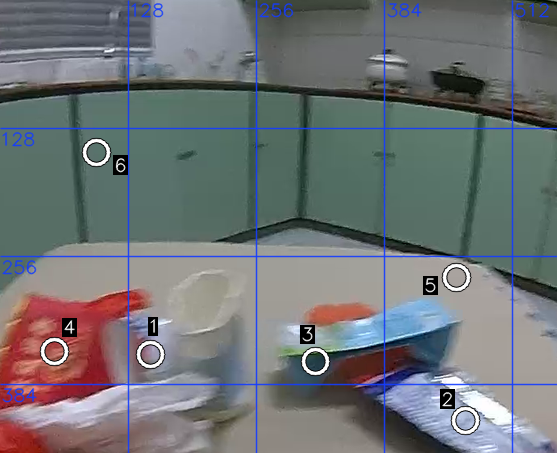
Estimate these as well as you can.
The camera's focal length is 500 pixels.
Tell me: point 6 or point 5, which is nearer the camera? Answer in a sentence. Comparing point 6 with point 5, the nearer to the camera is point 5.
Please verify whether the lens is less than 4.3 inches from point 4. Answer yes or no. No.
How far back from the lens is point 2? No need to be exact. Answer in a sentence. The distance from the camera to point 2 is 10 inches.
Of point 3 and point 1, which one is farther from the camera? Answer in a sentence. Depth comparison of point 1 and point 3: the farther is point 3.
